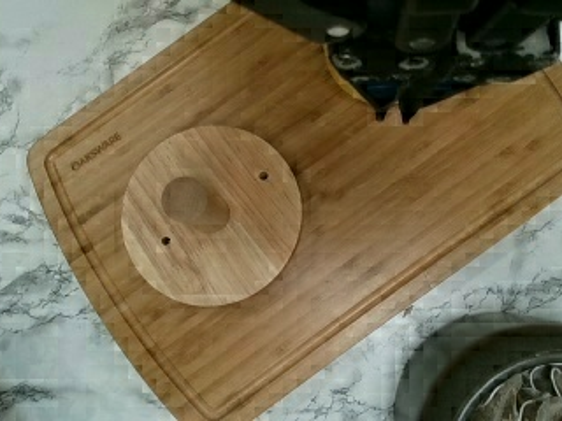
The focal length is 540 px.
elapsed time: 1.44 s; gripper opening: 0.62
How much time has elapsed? 1.44 seconds
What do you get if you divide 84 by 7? Dividing 84 by 7 gives 12.
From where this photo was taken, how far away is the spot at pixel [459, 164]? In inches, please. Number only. 16.9
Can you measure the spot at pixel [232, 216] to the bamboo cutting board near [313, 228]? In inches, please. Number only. 2.6
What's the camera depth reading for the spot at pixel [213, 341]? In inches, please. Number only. 16.9
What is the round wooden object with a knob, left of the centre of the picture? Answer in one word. Lid
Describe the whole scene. A wooden cutting board lies at an angle on a white and grey marble-patterned surface, with a round wooden lid resting on it. The dark gripper reaches in from the top, partly hiding a rounded yellowish object on the board. At the bottom right, part of a dark, round-edged item and a metal-rimmed container with greyish contents can be seen.
